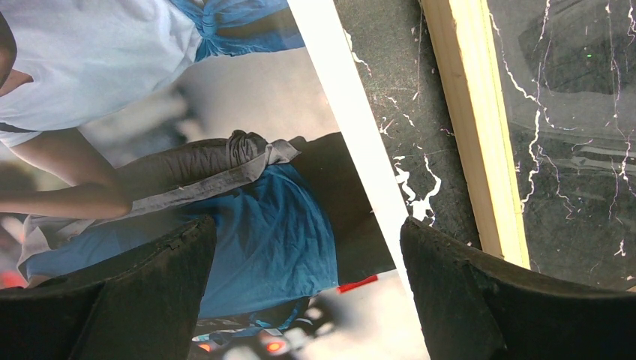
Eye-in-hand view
Question: farther from camera: the spot at pixel x=546, y=313 or the spot at pixel x=325, y=41?
Answer: The spot at pixel x=325, y=41.

Question: What's the range from the camera to the spot at pixel x=90, y=120 in centimetres?
Answer: 12.6 cm.

Question: depth of the spot at pixel x=64, y=250
[centimetres]
Answer: 14.4 cm.

Question: Which of these is closer to the viewer: the spot at pixel x=441, y=181 or the spot at pixel x=60, y=172?
Answer: The spot at pixel x=60, y=172.

